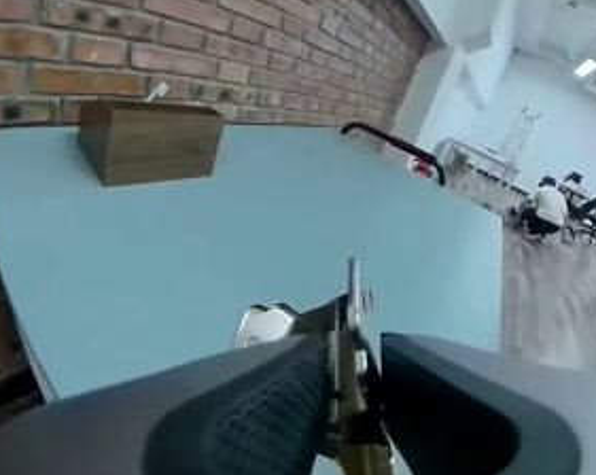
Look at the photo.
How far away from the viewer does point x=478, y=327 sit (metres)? about 0.424 metres
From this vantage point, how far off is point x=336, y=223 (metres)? about 0.568 metres
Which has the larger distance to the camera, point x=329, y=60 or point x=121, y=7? point x=329, y=60
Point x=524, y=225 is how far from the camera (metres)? about 3.735 metres
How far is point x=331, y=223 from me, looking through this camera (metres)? about 0.563 metres
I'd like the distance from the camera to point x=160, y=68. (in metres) about 0.612 metres
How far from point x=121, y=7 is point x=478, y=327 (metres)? about 0.814 metres
